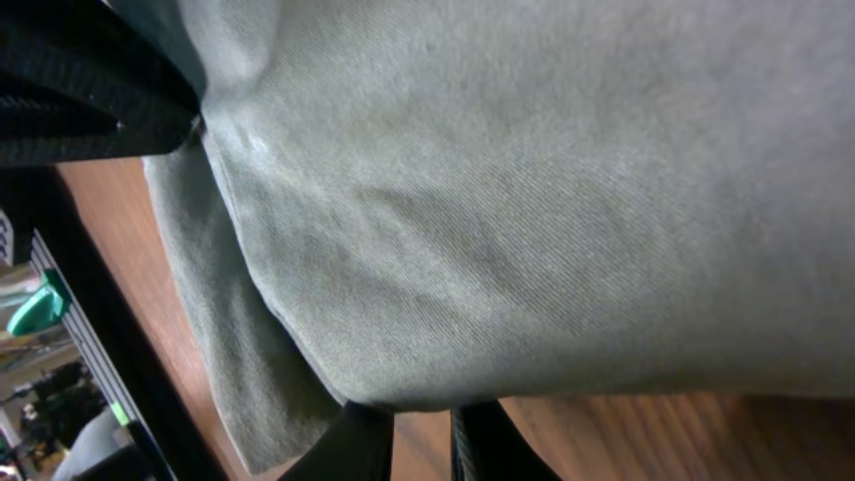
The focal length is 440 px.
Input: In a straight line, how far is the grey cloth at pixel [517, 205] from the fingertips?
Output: 2 in
